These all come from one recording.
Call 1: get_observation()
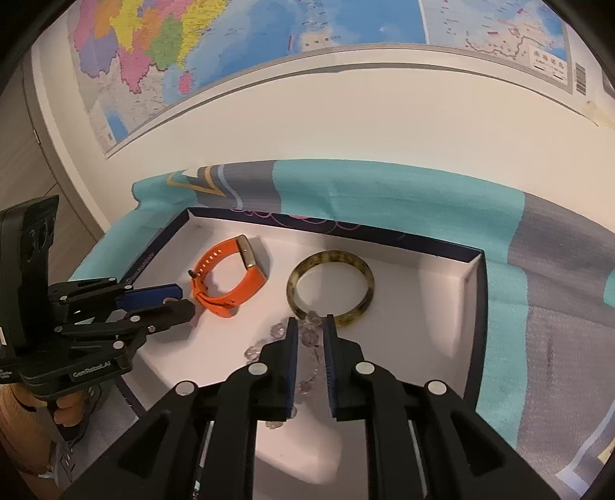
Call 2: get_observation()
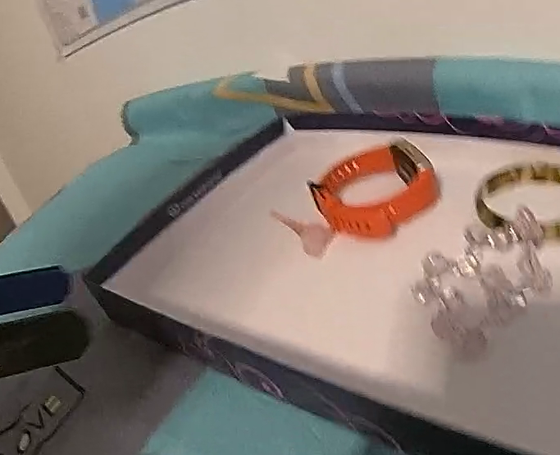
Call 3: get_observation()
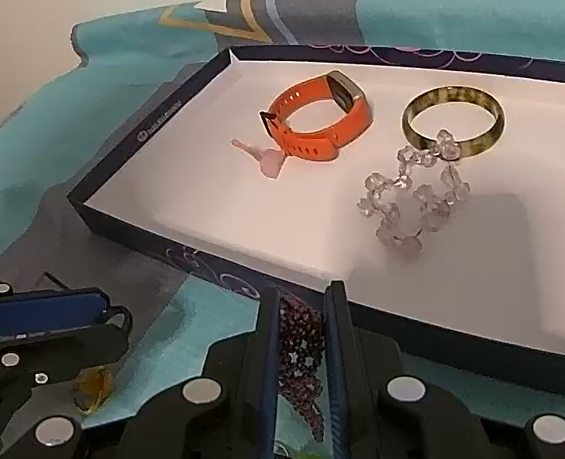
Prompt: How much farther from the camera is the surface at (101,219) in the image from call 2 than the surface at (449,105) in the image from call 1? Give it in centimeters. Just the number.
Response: 29.1

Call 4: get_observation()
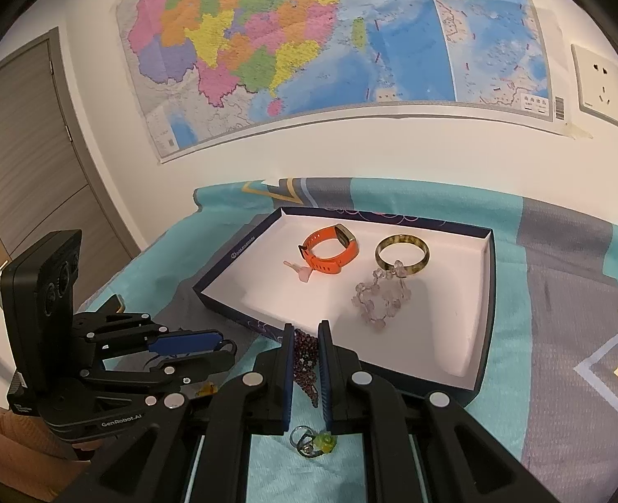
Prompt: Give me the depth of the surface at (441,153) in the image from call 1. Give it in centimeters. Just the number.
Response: 16.4

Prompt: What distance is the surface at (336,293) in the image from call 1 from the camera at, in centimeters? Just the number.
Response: 16.5

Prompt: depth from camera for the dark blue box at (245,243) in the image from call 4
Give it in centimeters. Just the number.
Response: 33.9

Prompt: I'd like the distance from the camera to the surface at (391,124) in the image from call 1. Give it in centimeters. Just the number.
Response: 16.9

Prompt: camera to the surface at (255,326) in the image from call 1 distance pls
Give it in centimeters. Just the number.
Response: 16.1

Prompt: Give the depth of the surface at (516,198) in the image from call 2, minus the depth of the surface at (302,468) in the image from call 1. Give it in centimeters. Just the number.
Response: 14.4

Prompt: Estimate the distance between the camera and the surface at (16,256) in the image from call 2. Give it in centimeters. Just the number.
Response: 44.8

